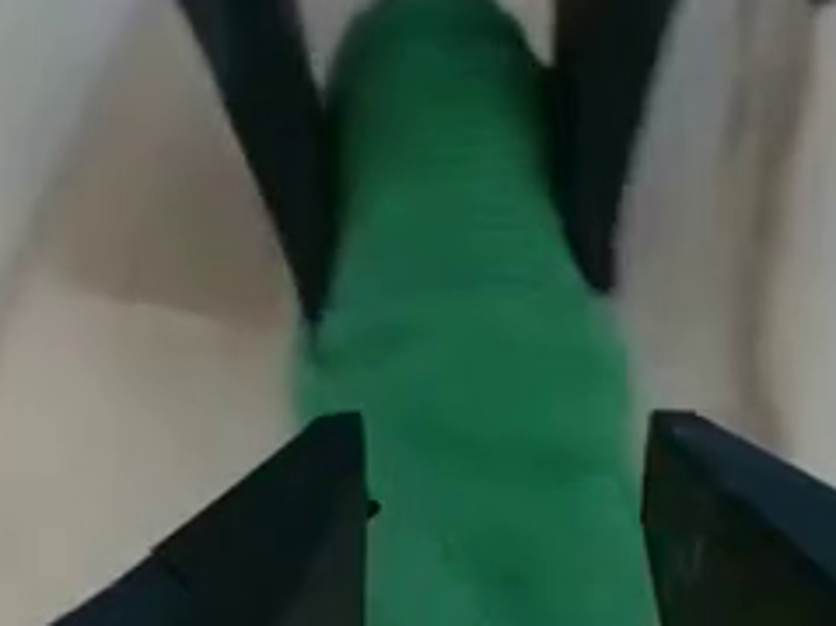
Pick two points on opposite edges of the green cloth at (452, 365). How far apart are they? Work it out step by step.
Actual size ~ 4.3 cm
Edges: (298, 404), (614, 326)
Apparent size = sqrt((614 - 298)**2 + (404 - 326)**2) = 325 px
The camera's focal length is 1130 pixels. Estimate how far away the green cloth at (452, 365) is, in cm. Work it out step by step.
Depth = focal length * actual size / apparent size = 1130 * 4.3 / 325 = 15.0 cm
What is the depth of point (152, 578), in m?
0.07
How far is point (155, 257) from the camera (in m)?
0.20
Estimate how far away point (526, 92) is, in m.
0.17
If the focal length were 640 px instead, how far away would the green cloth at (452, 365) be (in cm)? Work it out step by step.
Depth = focal length * actual size / apparent size = 640 * 4.3 / 325 = 8.5 cm
